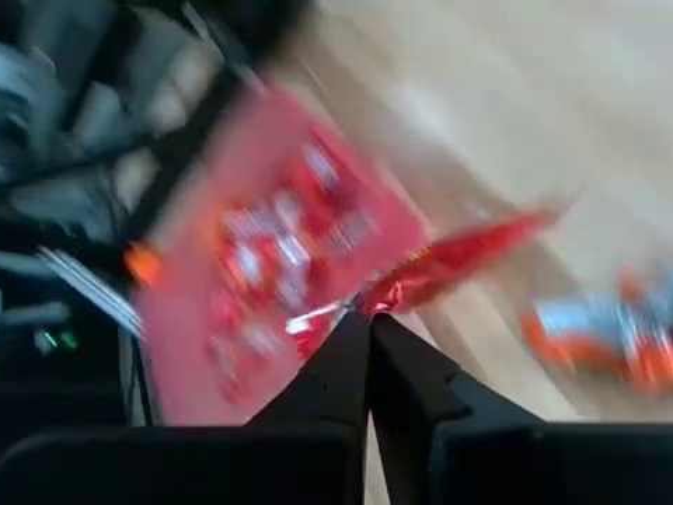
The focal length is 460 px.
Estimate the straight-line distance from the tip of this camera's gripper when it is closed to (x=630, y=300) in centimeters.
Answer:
16.5

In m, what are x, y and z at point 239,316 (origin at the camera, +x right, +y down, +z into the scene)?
(-0.083, 0.054, 0.387)

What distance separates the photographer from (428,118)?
1.074 feet

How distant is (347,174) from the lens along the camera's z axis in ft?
1.21

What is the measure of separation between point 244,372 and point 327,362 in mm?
307

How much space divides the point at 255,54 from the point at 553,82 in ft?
1.04

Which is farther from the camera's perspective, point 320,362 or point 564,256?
point 564,256

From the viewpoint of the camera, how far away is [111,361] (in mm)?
2340

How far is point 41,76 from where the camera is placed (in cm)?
94.4

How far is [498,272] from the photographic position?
10.62 inches

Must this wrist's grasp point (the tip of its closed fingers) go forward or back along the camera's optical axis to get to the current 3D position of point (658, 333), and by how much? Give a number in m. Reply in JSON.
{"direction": "forward", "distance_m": 0.087}

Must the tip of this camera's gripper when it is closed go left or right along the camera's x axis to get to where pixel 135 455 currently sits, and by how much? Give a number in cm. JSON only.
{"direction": "left", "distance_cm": 2.4}

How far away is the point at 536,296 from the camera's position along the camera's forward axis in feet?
0.83

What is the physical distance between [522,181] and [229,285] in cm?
25.5

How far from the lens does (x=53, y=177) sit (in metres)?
0.49

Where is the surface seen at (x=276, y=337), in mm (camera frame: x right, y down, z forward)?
(-46, 65, 347)

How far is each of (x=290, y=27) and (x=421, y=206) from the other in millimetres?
272

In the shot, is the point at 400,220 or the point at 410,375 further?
the point at 400,220

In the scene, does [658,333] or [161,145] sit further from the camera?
[161,145]

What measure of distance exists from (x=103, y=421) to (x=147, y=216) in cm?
196.0

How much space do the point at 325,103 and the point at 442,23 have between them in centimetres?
11.9

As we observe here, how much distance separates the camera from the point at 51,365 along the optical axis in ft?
6.99

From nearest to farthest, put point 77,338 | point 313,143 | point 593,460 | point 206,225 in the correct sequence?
point 593,460
point 313,143
point 206,225
point 77,338

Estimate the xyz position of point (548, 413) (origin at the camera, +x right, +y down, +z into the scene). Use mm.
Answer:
(110, 83, 236)

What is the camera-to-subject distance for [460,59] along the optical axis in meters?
0.32

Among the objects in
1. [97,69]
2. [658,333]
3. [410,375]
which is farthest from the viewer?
[97,69]

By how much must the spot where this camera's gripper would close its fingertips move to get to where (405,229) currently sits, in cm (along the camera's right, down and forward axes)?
(3.9, -3.4, 20.6)
